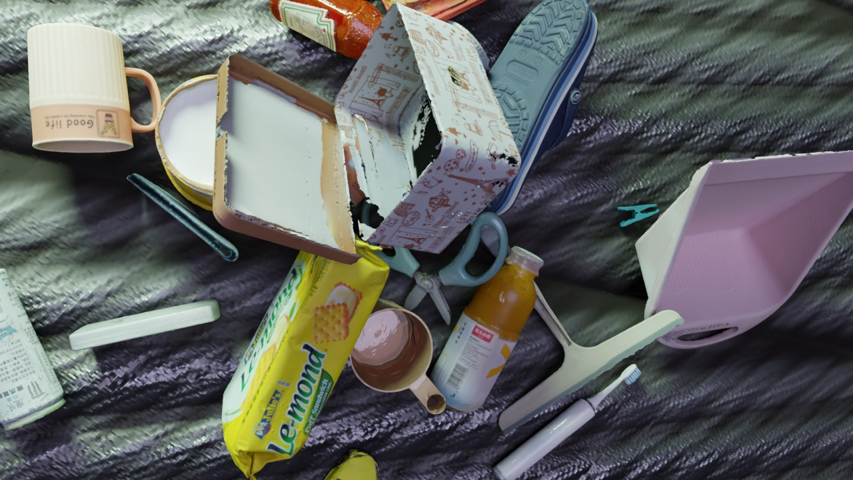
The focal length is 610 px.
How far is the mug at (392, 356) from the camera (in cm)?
65.1
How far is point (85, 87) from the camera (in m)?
0.549
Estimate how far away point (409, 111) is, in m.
0.623
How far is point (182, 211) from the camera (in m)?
0.591
